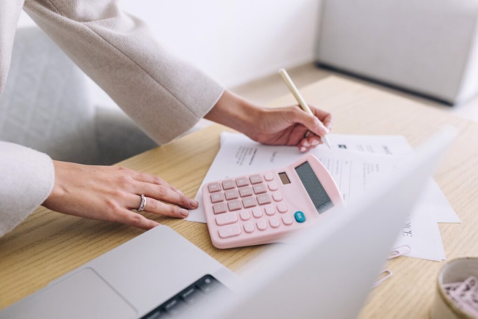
Comparing the surface at 316,139 and the pink calculator near 269,203, the more distant object is the surface at 316,139.
The distance from the camera to the surface at 46,221 is 65 centimeters.
The image puts the surface at 14,173 at a depth of 57 centimeters.
Between the pink calculator near 269,203 and the surface at 46,221, the distance is 25 centimeters.
The depth of the surface at 84,59 is 73 centimeters.
